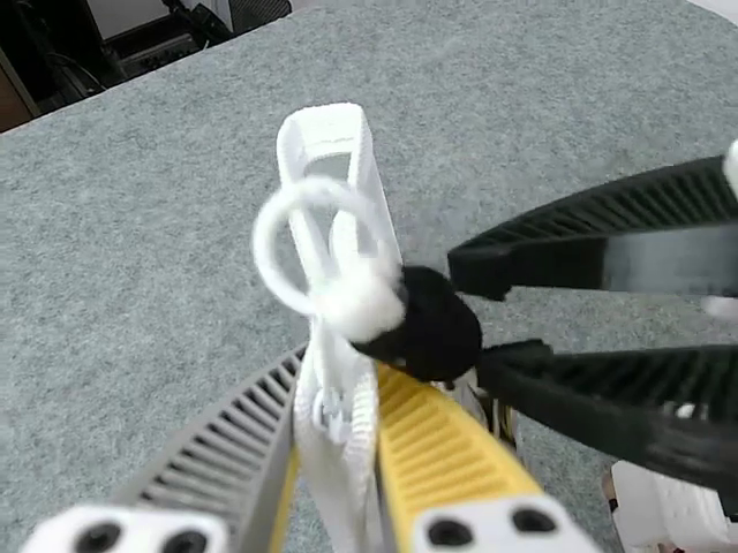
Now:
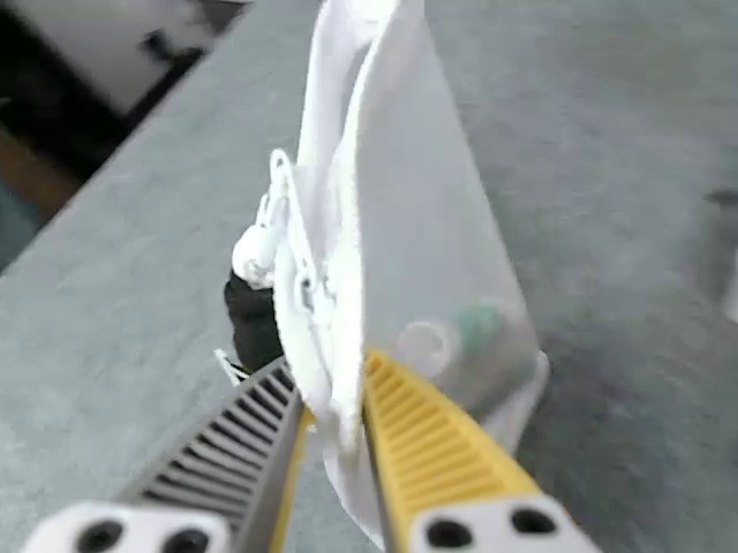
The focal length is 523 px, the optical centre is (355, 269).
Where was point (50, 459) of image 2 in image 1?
out of view
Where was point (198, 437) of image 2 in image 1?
on the gripper
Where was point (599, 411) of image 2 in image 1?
hidden
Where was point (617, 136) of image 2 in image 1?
hidden
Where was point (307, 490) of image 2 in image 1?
hidden
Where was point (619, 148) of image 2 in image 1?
hidden
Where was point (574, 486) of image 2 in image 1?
hidden
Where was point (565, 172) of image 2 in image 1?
hidden
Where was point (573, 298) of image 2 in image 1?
hidden
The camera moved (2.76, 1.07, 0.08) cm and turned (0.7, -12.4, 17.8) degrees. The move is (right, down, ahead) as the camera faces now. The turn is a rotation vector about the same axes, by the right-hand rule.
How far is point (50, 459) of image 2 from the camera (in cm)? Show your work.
Match in image 1: out of view, so can't triangulate
Depth by eye ~ 38.8 cm
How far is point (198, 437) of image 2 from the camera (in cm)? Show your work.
Match in image 1: it moves with the camera, so can't triangulate
Depth by eye ~ 9.5 cm
